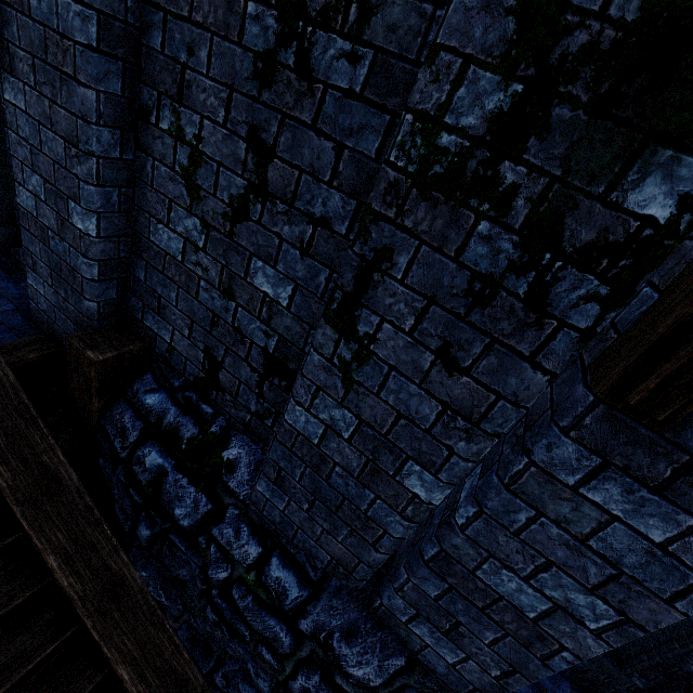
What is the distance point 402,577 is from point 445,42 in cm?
253

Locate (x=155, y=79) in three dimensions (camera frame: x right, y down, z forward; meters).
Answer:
(-1.16, -1.63, 2.11)

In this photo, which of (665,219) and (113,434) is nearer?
(665,219)

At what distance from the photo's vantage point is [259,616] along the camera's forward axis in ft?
8.04

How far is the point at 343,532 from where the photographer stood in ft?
7.07

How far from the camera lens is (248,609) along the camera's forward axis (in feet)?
8.17

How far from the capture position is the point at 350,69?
5.12ft

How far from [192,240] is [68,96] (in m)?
1.04

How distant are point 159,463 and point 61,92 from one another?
2.58 m

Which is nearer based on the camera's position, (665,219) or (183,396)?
(665,219)

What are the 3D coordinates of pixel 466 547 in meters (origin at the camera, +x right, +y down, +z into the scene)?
(0.60, 1.00, 1.73)

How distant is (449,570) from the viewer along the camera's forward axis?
1832mm

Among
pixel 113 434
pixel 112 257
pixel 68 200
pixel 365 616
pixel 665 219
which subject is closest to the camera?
pixel 665 219

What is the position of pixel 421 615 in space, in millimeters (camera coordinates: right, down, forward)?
(445, 1593, 2051)

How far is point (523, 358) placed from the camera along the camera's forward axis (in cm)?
132

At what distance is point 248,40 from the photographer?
1748mm

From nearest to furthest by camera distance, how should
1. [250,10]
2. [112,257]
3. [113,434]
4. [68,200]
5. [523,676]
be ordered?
1. [250,10]
2. [523,676]
3. [68,200]
4. [112,257]
5. [113,434]

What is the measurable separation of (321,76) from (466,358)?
147cm

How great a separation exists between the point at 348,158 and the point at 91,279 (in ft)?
7.45

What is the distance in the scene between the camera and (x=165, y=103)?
2135 millimetres

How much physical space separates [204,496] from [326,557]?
3.45 feet

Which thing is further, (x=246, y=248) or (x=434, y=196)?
(x=246, y=248)

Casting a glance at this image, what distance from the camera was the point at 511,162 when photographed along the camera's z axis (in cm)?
114
